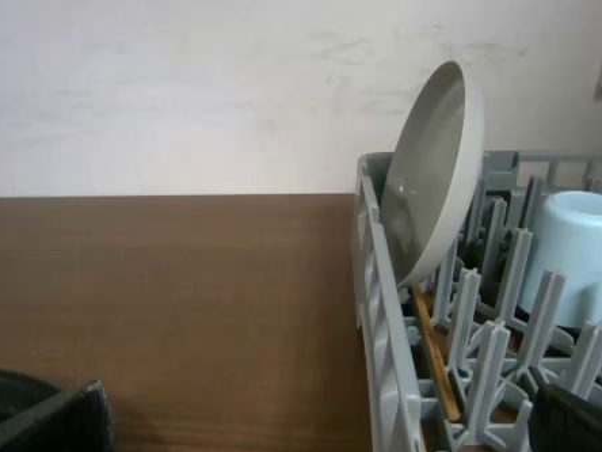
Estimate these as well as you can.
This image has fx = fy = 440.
[INFO] the light-blue cup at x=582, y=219 forward offset from the jaw tips along the gripper's axis: 0.210 metres.
[INFO] the plate at x=412, y=187 horizontal side vs hand: Right.
[INFO] the plate at x=412, y=187 offset from fingertips along pointing direction: 0.325 metres.
